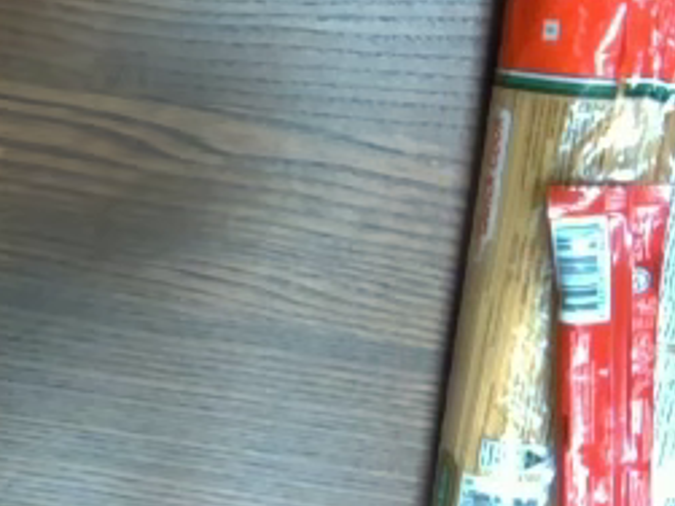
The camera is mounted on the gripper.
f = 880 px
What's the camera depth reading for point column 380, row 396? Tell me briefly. Maybe 32.5 cm.
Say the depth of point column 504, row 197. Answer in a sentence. I'd say 28.7 cm.
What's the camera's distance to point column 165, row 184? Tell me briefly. Around 28.8 cm.
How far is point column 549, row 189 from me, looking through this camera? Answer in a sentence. Its depth is about 27.5 cm.
